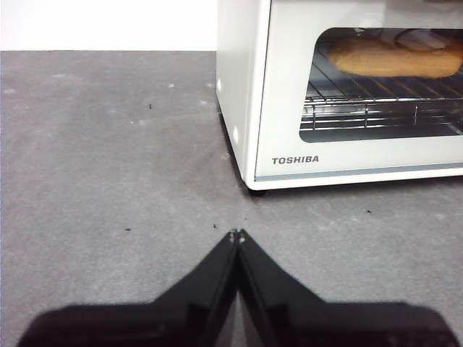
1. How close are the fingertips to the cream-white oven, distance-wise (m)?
Around 0.22 meters
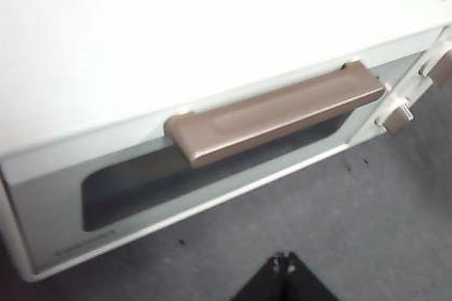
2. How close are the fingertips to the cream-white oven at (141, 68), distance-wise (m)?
Around 0.15 meters
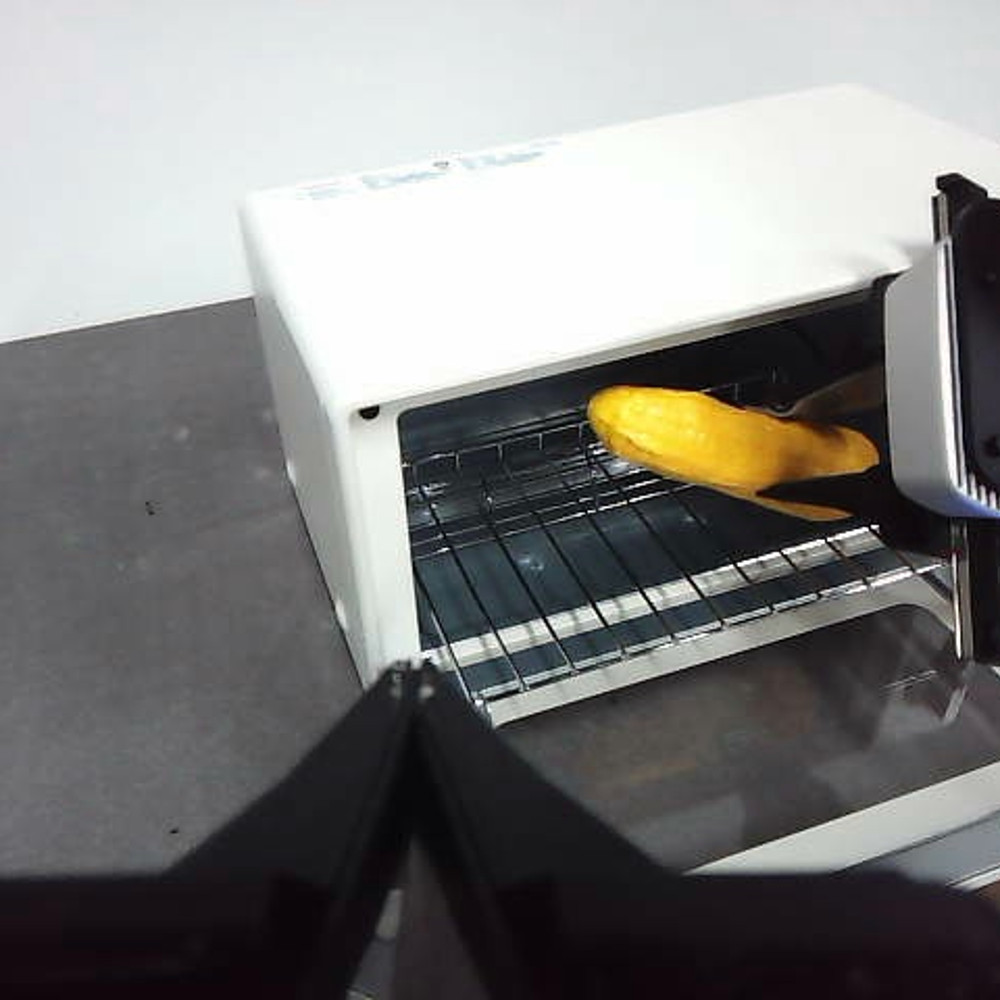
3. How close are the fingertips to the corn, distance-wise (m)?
Around 0.26 meters
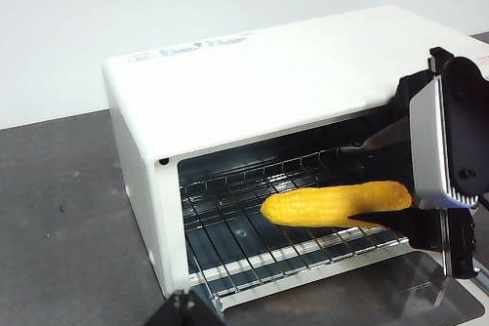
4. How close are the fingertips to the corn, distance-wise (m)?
Around 0.29 meters
